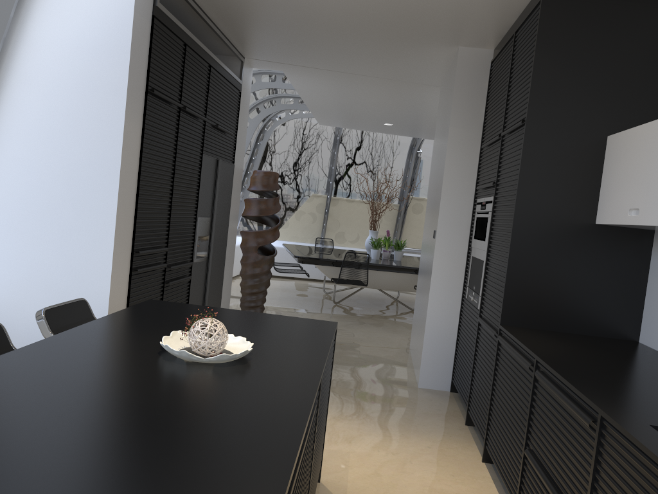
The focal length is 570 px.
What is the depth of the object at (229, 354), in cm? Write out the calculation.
Opposite edges: (159, 343), (251, 350)
Actual span ≈ 33.8 cm
Span in the image = √((251 - 159)² + (350 - 343)²) = 92 px
Distance = focal length · actual span / span in the image = 570 · 33.8 / 92 = 209.4 cm
